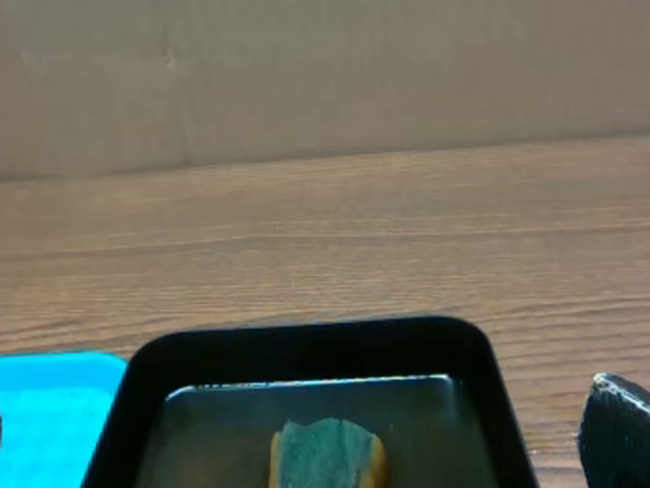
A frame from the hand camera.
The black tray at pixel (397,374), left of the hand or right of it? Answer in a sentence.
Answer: Compared with the jaws, the black tray at pixel (397,374) is off to the right.
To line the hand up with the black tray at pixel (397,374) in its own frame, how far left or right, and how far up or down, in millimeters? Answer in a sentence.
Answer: To center the black tray at pixel (397,374) on the tool axis, the gripper moves 61 millimeters to the right and 168 millimeters down.
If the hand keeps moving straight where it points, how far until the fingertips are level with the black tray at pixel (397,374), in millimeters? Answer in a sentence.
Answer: The axial distance from the jaws to the black tray at pixel (397,374) is 193 millimeters.
